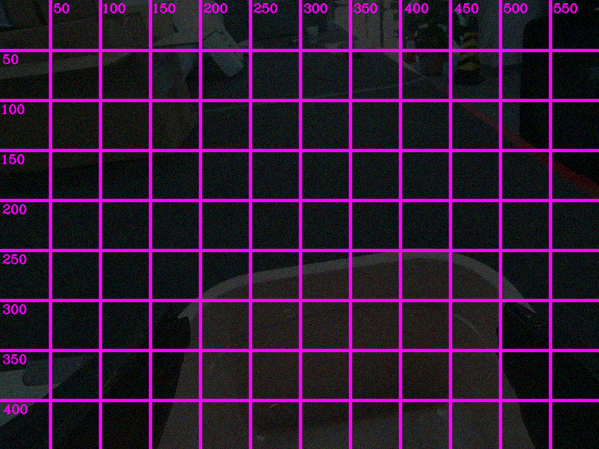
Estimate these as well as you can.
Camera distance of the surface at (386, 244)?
That's 55.6 cm.
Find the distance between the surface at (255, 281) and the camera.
Close to 28.0 cm.
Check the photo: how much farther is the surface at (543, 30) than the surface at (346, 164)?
Around 22.8 cm deeper.
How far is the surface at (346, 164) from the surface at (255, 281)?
Estimated: 56.5 cm.
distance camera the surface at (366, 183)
71.9 cm.
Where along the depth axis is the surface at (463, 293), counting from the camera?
Estimated at 27.5 cm.
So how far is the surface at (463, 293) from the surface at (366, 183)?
I get 46.5 cm.
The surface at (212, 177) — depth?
Depth: 82.6 cm.
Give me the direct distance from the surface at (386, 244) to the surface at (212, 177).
Around 44.2 cm, point to point.
